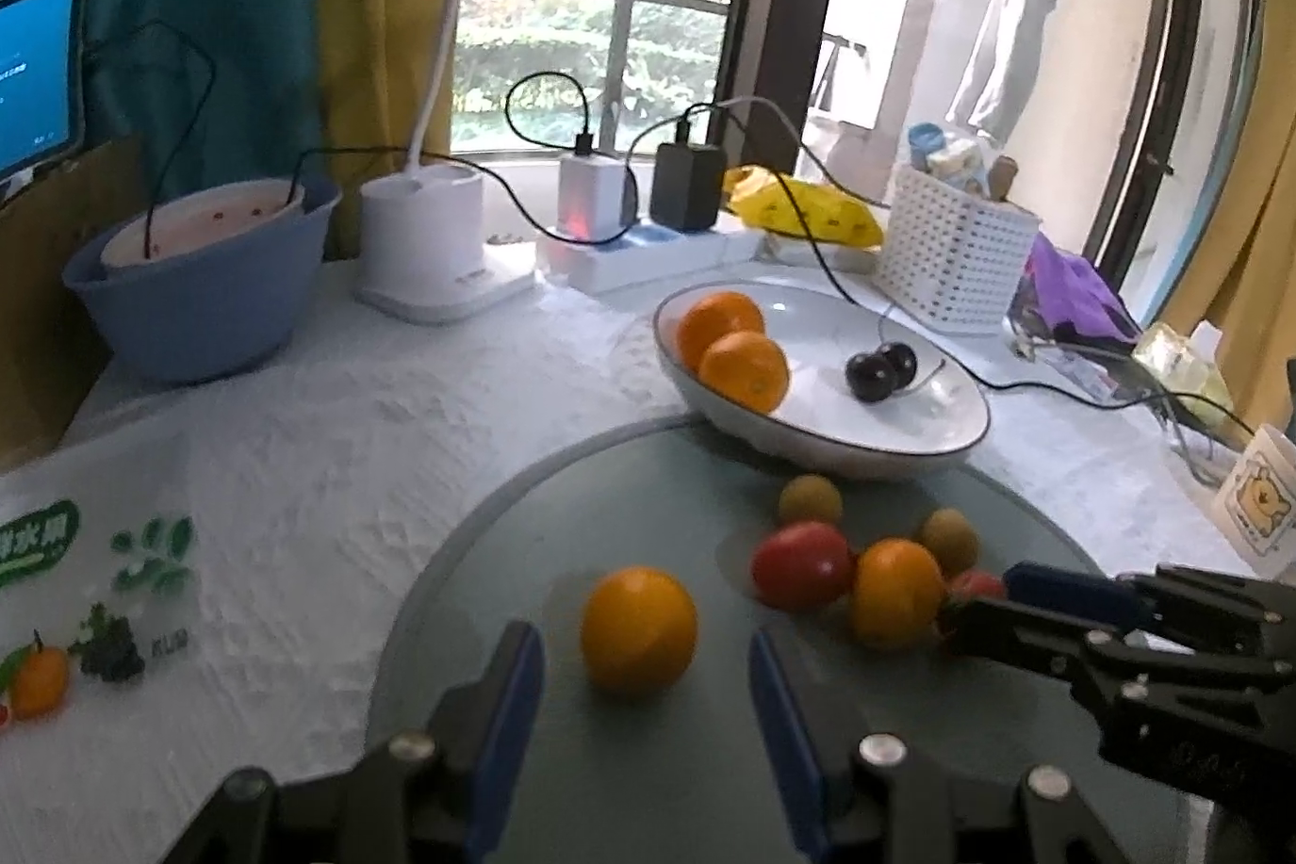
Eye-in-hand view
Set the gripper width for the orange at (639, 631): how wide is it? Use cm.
Approximately 3.1 centimeters.

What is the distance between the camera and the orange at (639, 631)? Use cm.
Approximately 14.5 centimeters.

